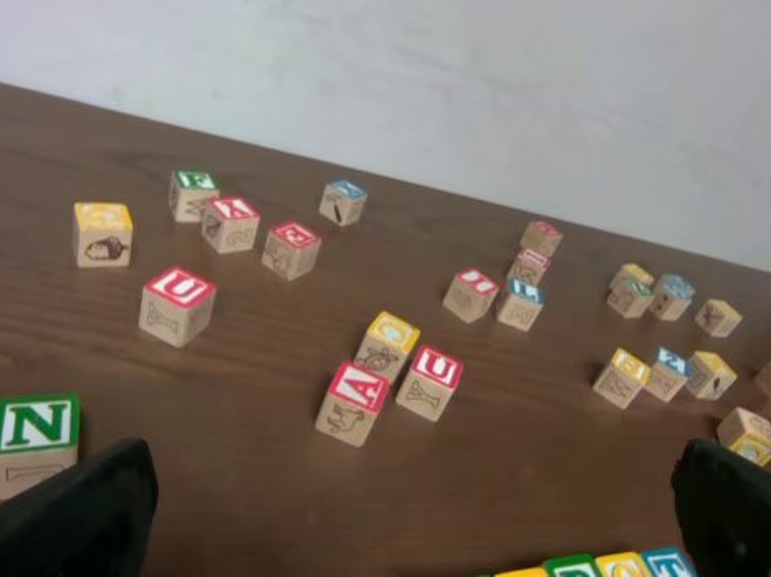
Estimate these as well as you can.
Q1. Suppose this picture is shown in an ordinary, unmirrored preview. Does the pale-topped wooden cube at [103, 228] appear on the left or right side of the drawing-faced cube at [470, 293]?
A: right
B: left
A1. B

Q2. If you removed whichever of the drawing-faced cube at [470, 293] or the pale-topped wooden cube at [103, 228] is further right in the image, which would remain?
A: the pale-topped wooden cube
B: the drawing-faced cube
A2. A

